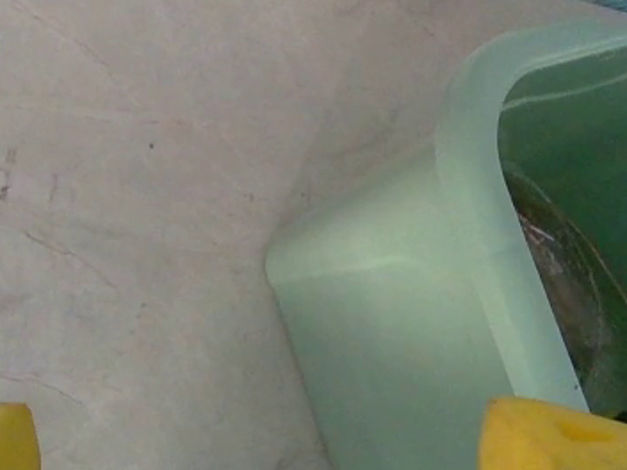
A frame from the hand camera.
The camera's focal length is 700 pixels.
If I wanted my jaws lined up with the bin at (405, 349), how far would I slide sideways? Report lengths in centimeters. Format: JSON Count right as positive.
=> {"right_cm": 5.3}
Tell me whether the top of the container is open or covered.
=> Open
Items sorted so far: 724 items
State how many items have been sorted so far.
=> 724 items
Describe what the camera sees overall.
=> A pale green plastic container stands on a worn, greyish floor with faint cracks and marks. Something clear and shiny, perhaps plastic, is partly visible inside it. Yellow gripper tips show at the bottom edge of the view.
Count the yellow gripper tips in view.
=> Two
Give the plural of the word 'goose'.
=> Geese
